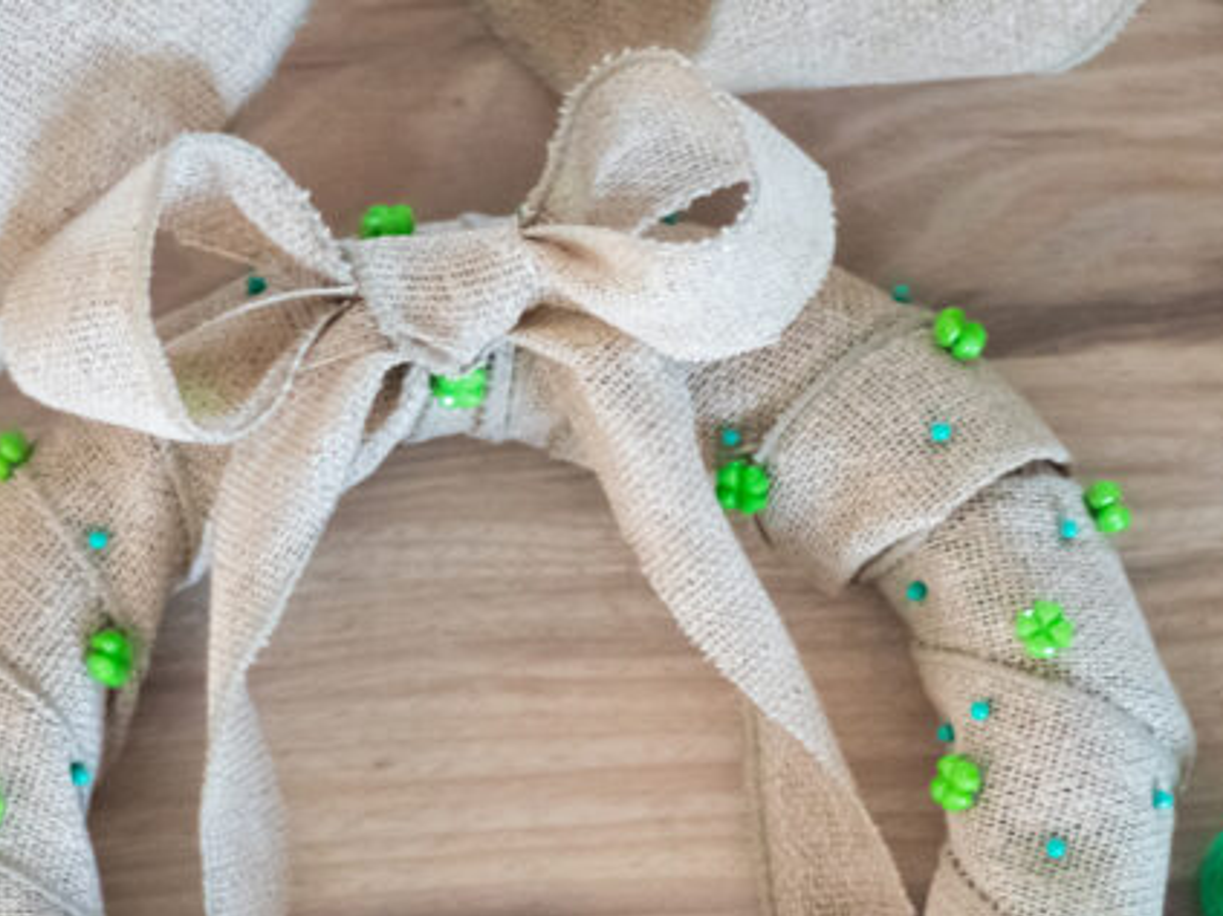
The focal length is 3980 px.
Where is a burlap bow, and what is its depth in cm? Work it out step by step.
Location: (545, 374)
Edge pixels: (172, 143), (900, 888)
Size in the image = sqrt((900 - 172)^2 + (888 - 143)^2) = 1042 px
Real size: about 21.2 cm
Depth = focal length * real size / size in the image = 3980 * 21.2 / 1042 = 81.0 cm
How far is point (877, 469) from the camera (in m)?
0.834
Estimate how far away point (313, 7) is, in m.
0.895
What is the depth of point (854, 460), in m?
0.837
